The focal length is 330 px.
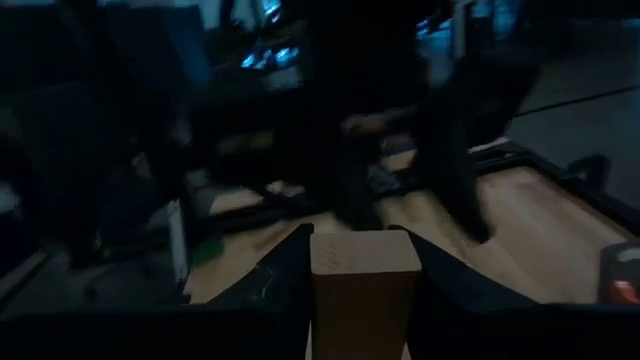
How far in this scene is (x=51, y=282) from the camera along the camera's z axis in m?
1.999

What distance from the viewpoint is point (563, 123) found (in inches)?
103.27

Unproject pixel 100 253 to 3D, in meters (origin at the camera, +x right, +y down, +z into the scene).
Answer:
(-0.482, 0.155, 0.696)

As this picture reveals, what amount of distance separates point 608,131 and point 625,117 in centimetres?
29.5

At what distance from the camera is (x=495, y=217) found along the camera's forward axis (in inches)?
22.60

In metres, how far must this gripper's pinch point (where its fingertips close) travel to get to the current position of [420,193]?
0.606

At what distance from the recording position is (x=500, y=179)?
2.197ft

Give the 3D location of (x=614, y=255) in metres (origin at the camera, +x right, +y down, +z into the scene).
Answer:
(0.343, 0.087, 0.378)

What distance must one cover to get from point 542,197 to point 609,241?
0.133m

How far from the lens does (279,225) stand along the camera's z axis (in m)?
0.667

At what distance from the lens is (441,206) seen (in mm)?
164

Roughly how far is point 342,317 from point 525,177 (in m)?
0.713

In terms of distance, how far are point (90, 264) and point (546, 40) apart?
500.9 centimetres

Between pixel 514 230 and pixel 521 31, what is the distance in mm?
4356

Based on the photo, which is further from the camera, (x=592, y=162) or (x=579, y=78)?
(x=579, y=78)

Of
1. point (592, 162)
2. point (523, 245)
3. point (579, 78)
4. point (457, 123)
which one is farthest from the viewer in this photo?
point (579, 78)

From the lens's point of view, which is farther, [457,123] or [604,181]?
[604,181]

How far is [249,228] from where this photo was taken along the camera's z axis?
68.8cm

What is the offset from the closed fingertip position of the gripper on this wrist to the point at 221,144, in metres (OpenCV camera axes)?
(-0.060, -0.036, 0.047)

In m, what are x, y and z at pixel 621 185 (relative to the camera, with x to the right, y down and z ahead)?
(1.704, 0.021, 1.835)

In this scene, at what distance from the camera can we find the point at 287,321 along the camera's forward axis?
6.5 cm

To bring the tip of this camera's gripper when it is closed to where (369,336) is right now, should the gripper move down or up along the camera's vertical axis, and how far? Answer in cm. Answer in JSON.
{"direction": "down", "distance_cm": 2.1}

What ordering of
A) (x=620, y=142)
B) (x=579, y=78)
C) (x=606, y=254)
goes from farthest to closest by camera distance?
(x=579, y=78) > (x=620, y=142) > (x=606, y=254)

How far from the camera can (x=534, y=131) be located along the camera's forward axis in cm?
258.6

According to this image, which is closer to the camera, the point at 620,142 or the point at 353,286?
the point at 353,286

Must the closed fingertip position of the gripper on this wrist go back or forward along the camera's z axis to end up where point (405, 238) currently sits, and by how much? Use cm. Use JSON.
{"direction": "back", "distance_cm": 2.7}

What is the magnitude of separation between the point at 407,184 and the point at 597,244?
12.80 inches
